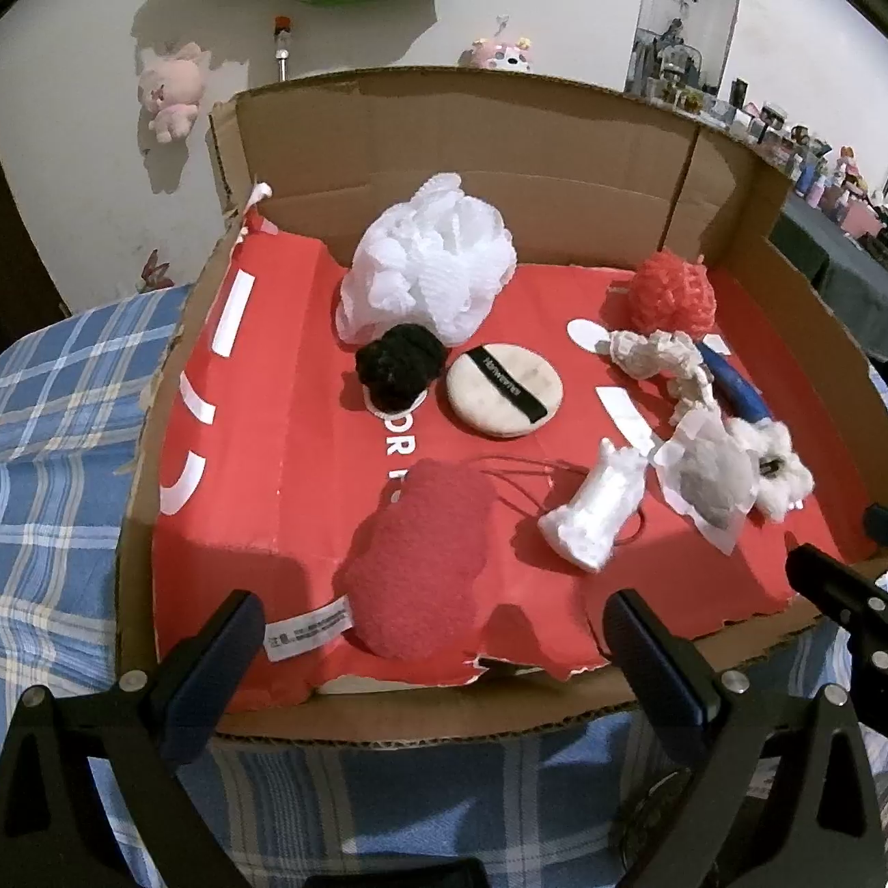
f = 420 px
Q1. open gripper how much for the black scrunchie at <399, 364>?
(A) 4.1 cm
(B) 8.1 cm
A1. (A) 4.1 cm

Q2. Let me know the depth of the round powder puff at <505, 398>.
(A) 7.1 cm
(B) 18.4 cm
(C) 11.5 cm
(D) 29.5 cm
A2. (B) 18.4 cm

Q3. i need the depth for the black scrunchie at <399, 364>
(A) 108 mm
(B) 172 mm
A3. (B) 172 mm

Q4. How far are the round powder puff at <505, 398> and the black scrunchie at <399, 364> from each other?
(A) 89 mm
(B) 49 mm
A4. (B) 49 mm

